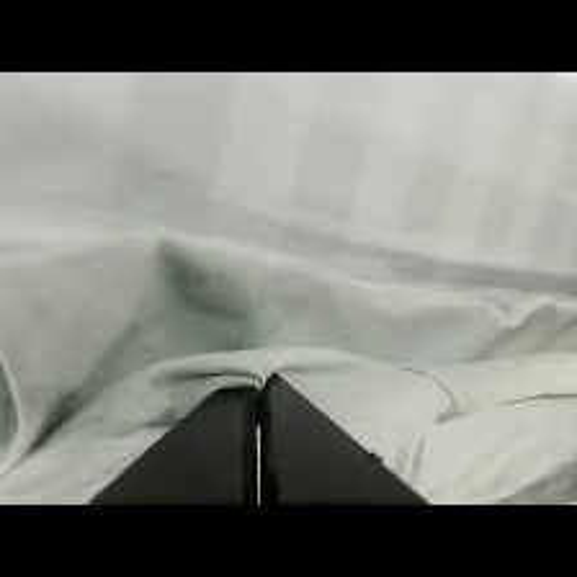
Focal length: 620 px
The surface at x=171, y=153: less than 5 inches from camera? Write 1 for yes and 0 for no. 0
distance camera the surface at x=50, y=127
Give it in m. 0.188 meters.
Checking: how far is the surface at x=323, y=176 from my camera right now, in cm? 27.1 centimeters.
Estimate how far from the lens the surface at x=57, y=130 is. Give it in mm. 190 millimeters.
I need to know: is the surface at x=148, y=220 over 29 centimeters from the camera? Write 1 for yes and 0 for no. 0
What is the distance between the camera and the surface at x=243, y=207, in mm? 246 millimeters.
